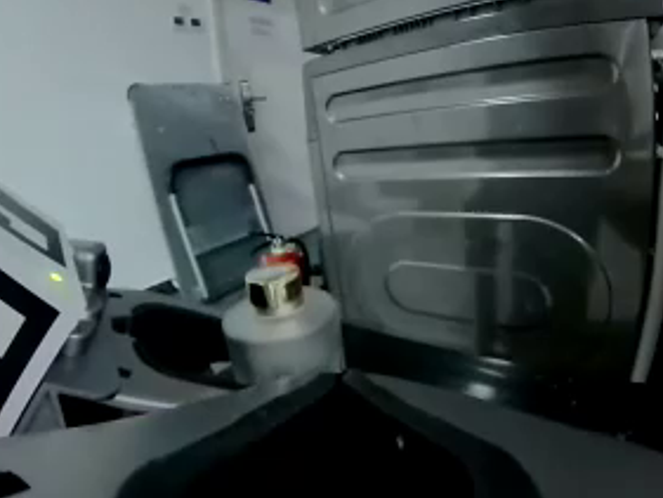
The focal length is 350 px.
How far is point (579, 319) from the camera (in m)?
0.401
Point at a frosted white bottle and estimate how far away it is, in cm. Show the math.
Pixel: (284, 329)
Opposite edges: (225, 330), (337, 313)
Apparent size = sqrt((337 - 225)^2 + (330 - 313)^2) = 113 px
Real size: about 5.8 cm
Distance from the camera = focal length * real size / apparent size = 350 * 5.8 / 113 = 18.0 cm
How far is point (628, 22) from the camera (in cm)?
29.8
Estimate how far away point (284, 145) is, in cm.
241.5
